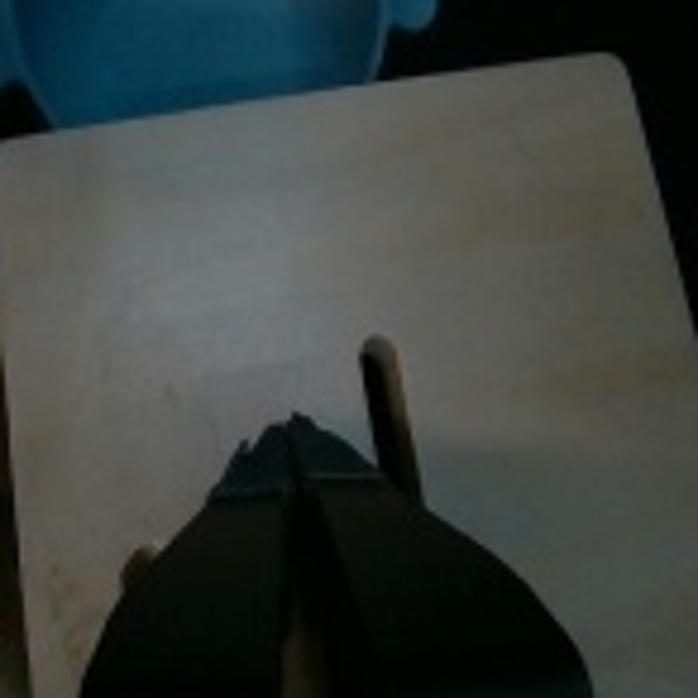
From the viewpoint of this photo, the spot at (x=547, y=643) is 0.079 m away.
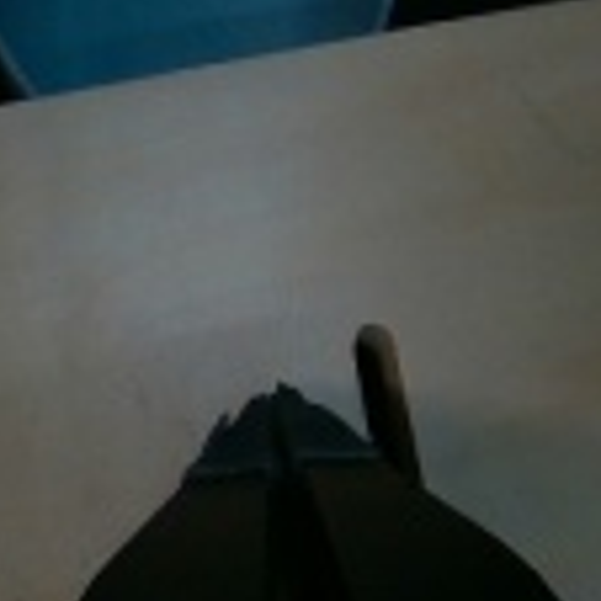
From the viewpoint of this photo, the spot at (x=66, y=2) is 0.263 m away.
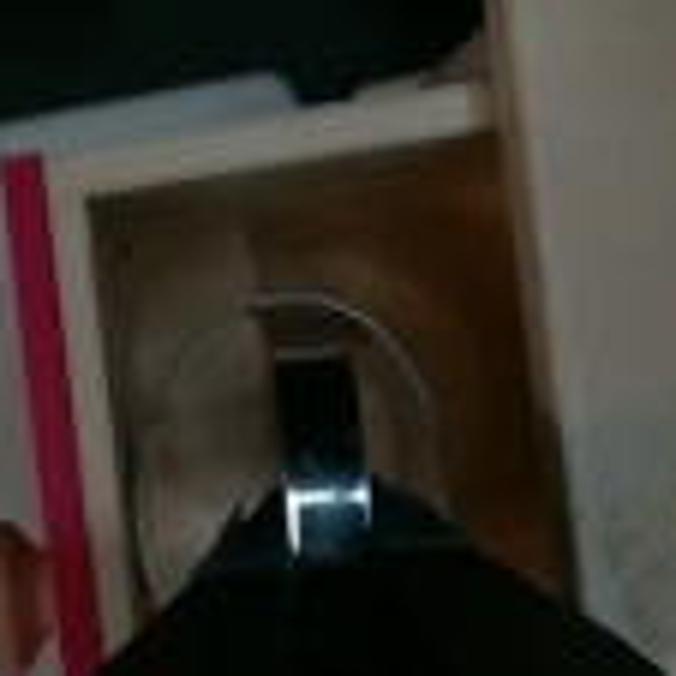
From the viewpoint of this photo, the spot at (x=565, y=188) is 0.144 m away.
